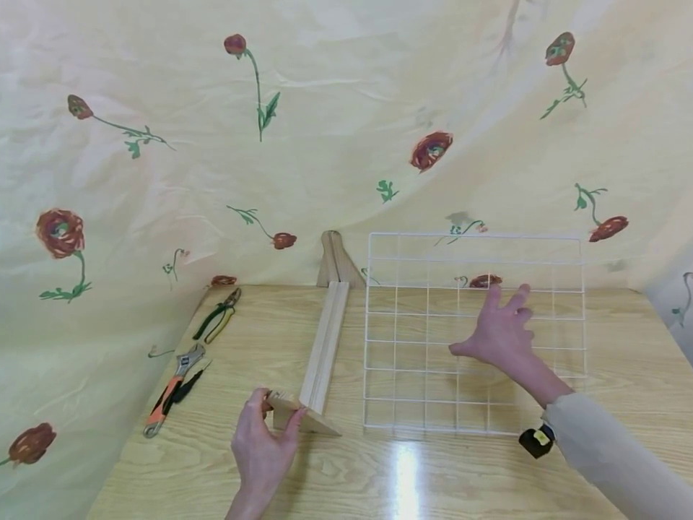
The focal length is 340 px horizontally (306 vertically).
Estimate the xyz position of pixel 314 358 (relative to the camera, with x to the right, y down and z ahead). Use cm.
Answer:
(-6.4, 21.4, 67.3)

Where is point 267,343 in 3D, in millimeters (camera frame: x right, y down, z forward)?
(-170, 200, 741)

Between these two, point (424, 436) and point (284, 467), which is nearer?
point (284, 467)

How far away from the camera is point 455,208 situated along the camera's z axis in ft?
1.952

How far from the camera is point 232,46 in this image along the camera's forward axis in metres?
0.423

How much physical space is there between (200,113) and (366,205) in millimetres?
307

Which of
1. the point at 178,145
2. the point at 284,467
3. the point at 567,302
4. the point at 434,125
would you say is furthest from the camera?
the point at 567,302

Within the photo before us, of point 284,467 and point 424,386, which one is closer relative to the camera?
point 284,467

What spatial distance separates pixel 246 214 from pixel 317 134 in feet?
0.823

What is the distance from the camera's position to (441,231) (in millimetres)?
636

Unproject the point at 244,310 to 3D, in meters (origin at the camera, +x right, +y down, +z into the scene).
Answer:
(-0.246, 0.135, 0.825)

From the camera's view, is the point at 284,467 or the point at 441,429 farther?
the point at 441,429

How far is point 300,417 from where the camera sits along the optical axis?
482 mm

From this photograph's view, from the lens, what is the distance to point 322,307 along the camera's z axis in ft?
2.589

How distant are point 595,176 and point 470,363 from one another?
1.317 feet

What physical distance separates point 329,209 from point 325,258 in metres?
0.154

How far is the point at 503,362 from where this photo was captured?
1.452 feet

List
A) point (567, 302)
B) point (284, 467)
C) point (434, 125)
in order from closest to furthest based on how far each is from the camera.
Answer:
point (284, 467) < point (434, 125) < point (567, 302)

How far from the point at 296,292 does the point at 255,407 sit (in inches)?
16.76

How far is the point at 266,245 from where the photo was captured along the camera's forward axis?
2.468 feet

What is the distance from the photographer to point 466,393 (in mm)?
591

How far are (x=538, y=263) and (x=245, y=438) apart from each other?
619 mm

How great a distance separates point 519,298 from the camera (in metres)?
0.511
